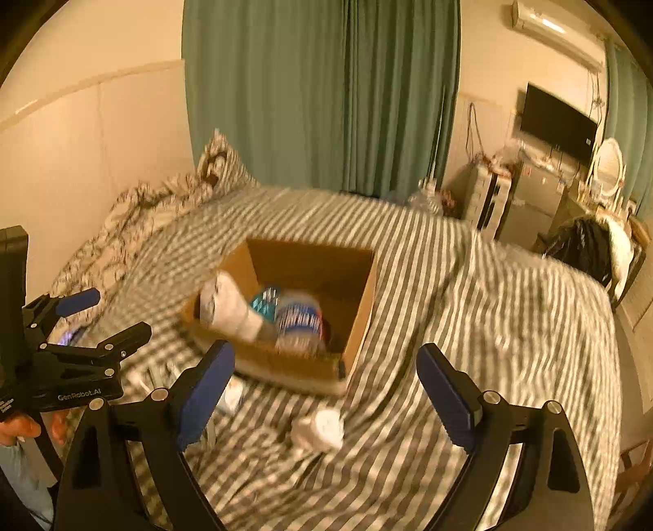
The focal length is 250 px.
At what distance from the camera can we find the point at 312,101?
1.39 meters

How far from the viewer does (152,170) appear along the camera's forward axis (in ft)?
2.02

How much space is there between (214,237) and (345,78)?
201.0 centimetres

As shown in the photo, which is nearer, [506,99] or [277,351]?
[277,351]

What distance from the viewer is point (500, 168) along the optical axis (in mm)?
1340

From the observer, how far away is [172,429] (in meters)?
0.06

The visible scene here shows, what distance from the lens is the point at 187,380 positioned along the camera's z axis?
7.9 centimetres

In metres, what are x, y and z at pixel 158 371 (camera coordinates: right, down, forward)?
(-0.222, 0.128, 0.262)

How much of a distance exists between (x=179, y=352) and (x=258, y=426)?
0.497 ft

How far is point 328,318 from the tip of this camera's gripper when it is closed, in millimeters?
269

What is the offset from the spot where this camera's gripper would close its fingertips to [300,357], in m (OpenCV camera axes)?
(-0.026, 0.043, 0.103)

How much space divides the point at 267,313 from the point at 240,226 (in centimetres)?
28.3

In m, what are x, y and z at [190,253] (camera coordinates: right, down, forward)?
(-0.287, -0.045, 0.479)

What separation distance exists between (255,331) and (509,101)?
89.08 inches

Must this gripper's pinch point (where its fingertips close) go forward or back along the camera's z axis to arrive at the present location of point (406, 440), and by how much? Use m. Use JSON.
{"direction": "forward", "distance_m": 0.079}

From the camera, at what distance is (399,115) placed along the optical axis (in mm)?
1780

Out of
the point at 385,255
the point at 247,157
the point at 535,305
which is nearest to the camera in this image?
the point at 535,305

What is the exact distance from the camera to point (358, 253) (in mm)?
363

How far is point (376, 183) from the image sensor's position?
2243mm

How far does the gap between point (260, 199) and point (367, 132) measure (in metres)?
1.73

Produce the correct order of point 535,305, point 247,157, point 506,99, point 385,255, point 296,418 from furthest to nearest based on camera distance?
point 506,99, point 247,157, point 385,255, point 535,305, point 296,418

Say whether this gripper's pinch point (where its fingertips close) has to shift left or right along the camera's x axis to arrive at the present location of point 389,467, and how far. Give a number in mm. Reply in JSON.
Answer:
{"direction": "right", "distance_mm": 62}

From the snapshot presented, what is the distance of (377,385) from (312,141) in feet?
5.45

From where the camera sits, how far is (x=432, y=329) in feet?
1.09

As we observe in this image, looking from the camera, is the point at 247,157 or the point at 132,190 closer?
the point at 132,190

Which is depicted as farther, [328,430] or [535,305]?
[535,305]

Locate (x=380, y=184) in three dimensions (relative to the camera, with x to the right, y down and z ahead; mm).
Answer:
(508, -830, 2198)
